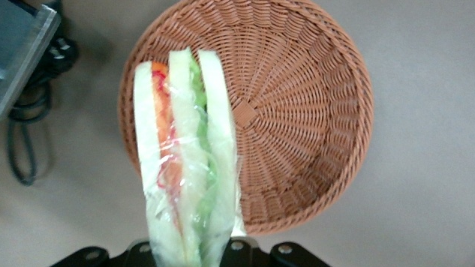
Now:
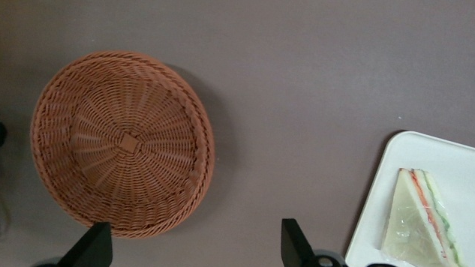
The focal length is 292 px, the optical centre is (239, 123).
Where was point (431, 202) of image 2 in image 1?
out of view
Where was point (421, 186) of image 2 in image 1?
out of view
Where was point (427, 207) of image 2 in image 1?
out of view
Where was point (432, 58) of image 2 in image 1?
out of view
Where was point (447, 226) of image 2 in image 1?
out of view
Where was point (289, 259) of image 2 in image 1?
on the gripper
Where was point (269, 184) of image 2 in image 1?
[392, 207]
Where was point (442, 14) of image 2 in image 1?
out of view
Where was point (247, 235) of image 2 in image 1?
[342, 256]
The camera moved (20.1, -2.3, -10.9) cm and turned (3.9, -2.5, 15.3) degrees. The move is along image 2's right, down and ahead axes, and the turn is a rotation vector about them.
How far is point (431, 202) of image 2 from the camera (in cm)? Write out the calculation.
Match in image 1: out of view, so can't triangulate
Depth: about 42.8 cm
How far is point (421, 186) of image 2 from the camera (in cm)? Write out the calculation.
Match in image 1: out of view, so can't triangulate
Depth: about 44.6 cm
